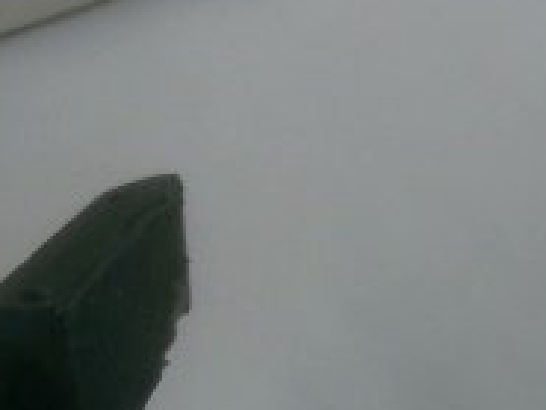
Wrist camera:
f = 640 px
Would the point at (317, 361) be farther from the viewpoint than the point at (278, 219)?
No

The point at (196, 263) vs the point at (157, 63): is the first one farther from the camera?
No

From this vantage point, how far off is the point at (520, 202)?
Around 9.3in

distance camera the point at (343, 1)
Around 13.5in

depth of the point at (28, 57)
Around 13.4in

